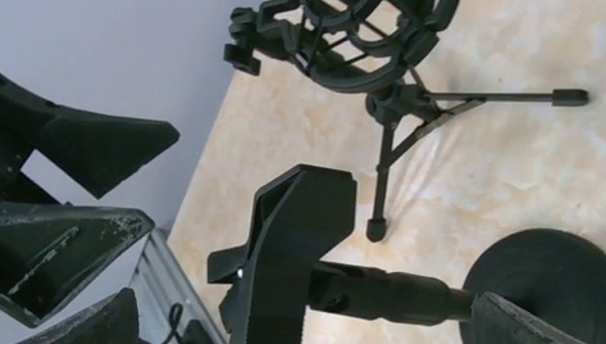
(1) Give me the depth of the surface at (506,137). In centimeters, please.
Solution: The surface at (506,137) sits about 39.5cm away.
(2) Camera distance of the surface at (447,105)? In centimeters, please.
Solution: Somewhere near 44.4cm.
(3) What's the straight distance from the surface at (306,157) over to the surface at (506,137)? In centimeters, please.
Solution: That's roughly 23.2cm.
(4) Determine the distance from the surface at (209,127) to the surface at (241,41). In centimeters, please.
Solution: It's about 50.8cm.
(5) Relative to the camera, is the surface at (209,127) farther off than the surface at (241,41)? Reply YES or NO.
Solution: YES
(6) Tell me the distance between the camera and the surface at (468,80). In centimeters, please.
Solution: I'd say 43.6cm.
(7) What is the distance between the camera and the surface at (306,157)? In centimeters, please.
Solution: Somewhere near 57.8cm.
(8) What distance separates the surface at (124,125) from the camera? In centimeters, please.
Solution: Looks like 35.1cm.
